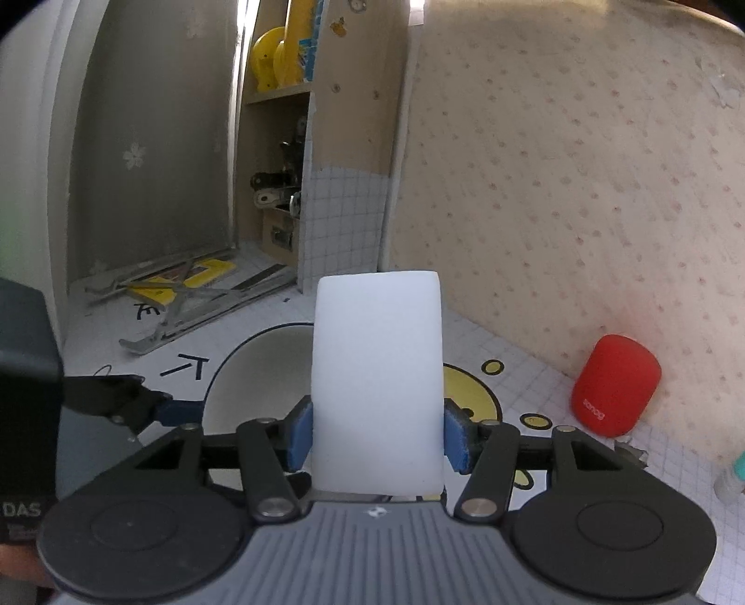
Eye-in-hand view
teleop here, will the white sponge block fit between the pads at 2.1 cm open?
No

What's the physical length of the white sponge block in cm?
8.8

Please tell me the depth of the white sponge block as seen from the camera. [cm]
13.0

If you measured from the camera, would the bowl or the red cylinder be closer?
bowl

